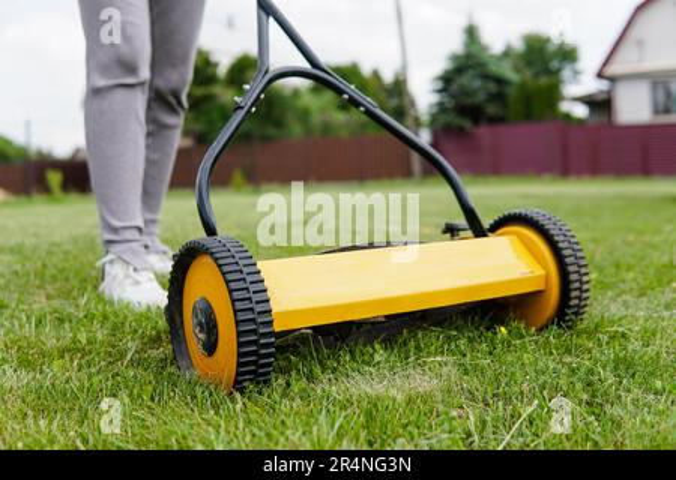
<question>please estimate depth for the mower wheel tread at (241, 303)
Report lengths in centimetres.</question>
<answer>166.5 centimetres</answer>
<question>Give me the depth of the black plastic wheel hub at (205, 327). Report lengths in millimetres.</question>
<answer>1763 millimetres</answer>
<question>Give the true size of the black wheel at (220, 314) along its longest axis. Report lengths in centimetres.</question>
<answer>21.3 centimetres</answer>
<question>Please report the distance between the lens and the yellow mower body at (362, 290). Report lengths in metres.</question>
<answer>1.795 metres</answer>
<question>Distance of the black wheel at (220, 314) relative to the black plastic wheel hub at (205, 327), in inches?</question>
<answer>2.1 inches</answer>
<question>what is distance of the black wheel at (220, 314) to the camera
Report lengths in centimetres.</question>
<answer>172.1 centimetres</answer>
